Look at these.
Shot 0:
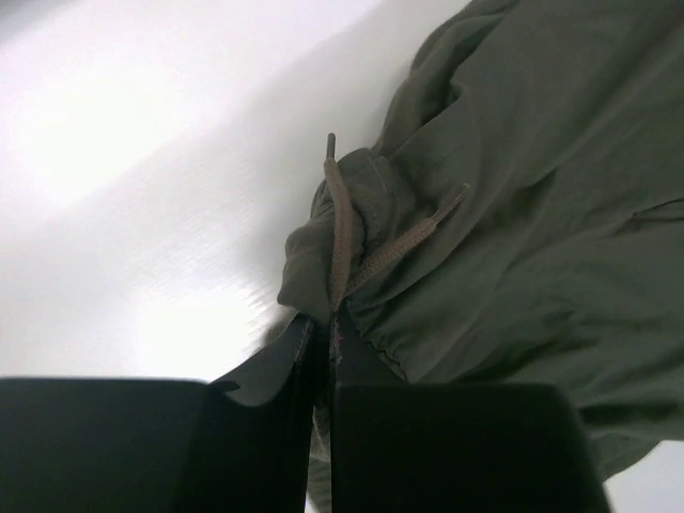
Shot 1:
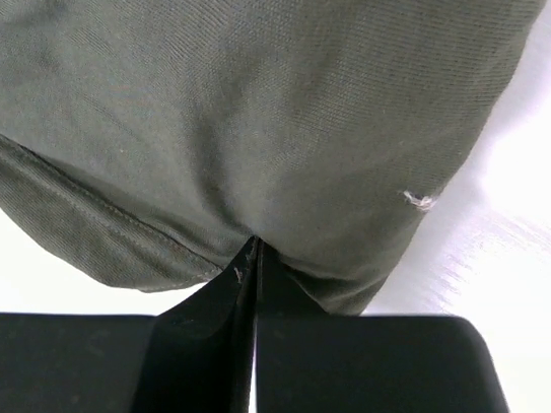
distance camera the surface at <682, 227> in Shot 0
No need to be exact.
Estimated at 276 millimeters.
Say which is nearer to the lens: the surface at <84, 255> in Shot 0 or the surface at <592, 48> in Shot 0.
The surface at <592, 48> in Shot 0, I think.
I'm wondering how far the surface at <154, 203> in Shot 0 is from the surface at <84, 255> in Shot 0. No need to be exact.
Roughly 60 millimeters in a straight line.
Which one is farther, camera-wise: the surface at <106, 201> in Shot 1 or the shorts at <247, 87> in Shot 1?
The surface at <106, 201> in Shot 1 is the farther one.
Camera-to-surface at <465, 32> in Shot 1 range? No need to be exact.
About 86 millimeters from the camera.
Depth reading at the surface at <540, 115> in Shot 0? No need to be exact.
242 millimeters from the camera.
